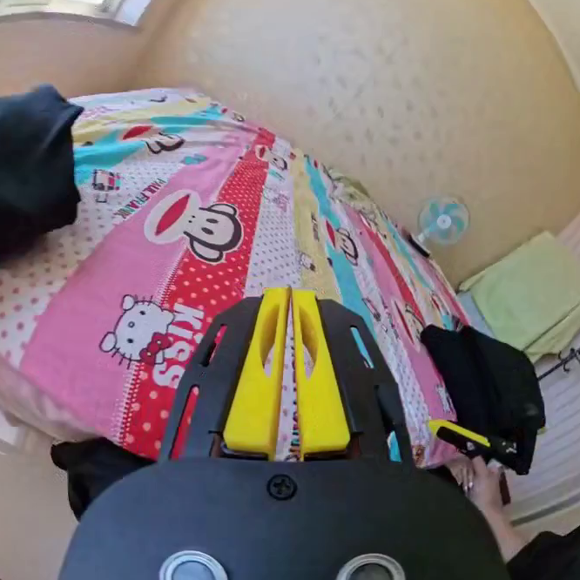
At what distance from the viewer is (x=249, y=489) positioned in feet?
0.146

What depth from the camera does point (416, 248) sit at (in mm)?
1661

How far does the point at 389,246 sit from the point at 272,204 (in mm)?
755

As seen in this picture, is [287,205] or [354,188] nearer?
[287,205]

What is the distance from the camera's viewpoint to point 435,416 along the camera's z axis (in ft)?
1.598

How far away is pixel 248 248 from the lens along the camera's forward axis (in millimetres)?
516

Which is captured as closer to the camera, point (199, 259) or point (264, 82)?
point (199, 259)

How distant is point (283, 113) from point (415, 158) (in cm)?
101.3

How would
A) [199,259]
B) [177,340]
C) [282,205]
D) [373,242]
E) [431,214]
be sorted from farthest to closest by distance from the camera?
1. [431,214]
2. [373,242]
3. [282,205]
4. [199,259]
5. [177,340]

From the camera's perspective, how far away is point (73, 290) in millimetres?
249

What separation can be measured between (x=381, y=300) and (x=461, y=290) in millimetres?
2158

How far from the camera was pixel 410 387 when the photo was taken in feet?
1.686

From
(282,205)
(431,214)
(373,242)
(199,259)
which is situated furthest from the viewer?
(431,214)

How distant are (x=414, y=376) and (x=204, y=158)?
88.7cm

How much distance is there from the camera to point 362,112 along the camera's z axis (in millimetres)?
1391

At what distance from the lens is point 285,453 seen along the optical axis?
0.885 feet

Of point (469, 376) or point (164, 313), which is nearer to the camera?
point (164, 313)

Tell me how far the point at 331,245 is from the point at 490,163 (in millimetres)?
1879

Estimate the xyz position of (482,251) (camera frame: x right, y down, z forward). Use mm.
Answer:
(1911, -404, 1980)

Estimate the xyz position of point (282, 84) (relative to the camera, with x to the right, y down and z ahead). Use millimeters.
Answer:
(-55, -1376, 1305)

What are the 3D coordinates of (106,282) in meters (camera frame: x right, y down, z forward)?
(-0.255, -0.012, 0.286)

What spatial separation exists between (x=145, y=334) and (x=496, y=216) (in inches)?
104.30

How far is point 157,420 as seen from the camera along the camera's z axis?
22.7 cm
